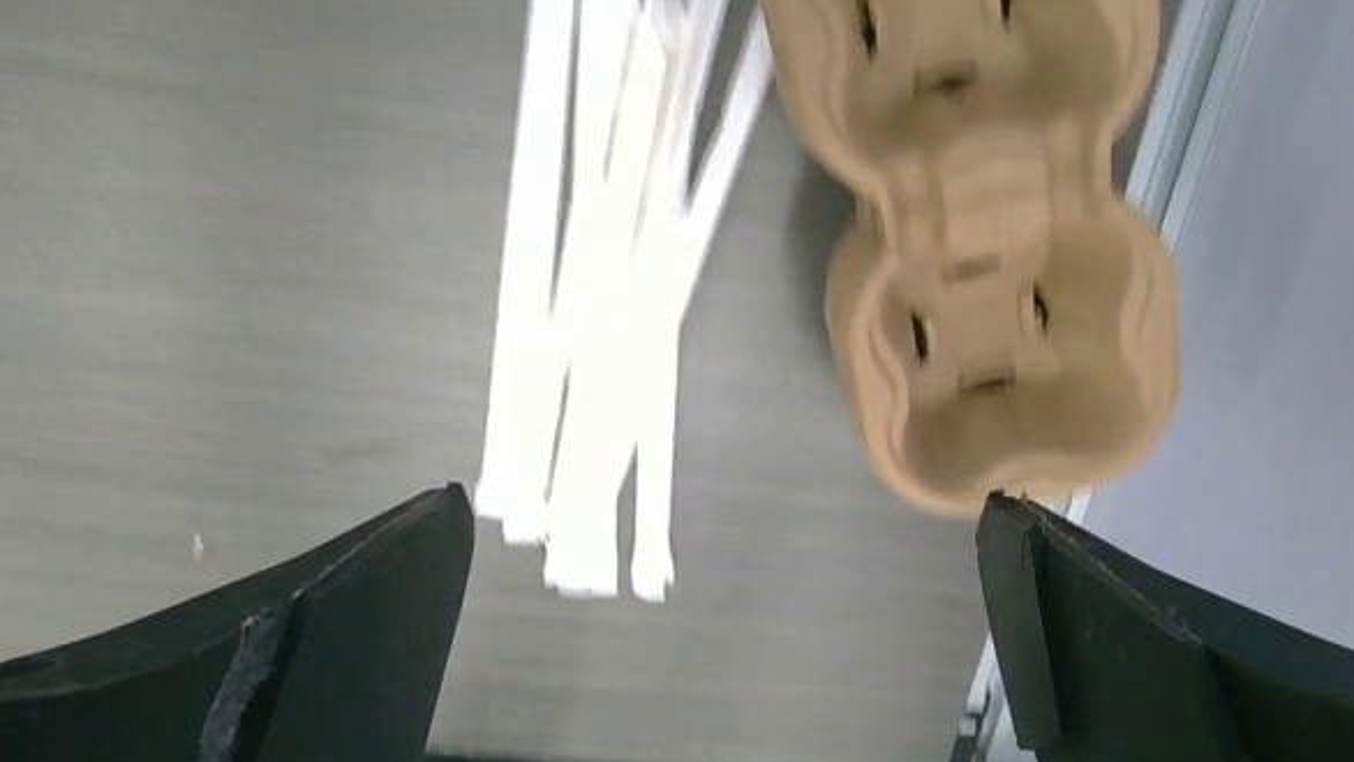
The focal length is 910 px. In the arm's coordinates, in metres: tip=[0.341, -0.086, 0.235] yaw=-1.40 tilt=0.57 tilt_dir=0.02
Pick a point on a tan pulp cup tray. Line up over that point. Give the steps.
Tan pulp cup tray: at (962, 5)
Where the gripper would land: (684, 283)
Gap right in the image ≈ 0.088 m
Gap up in the image ≈ 0.097 m
Image right, in the arm's axes = (cos(yaw), sin(yaw)) = (cos(-1.40), sin(-1.40)) = (0.170, -0.985)
Image up, in the arm's axes = (-sin(yaw), cos(yaw)) = (0.985, 0.170)
Move = gap right * image right + gap up * image up = 0.088 * (0.170, -0.985) + 0.097 * (0.985, 0.170) = (0.111, -0.070) m
Goal = tip + move = (0.341, -0.086) + (0.111, -0.070) = (0.452, -0.156) m
Distance to move = sqrt(0.111^2 + (-0.070)^2) = 0.131 m
Already lined up (within 0.02 m)? 0.131 >= 0.02, so no
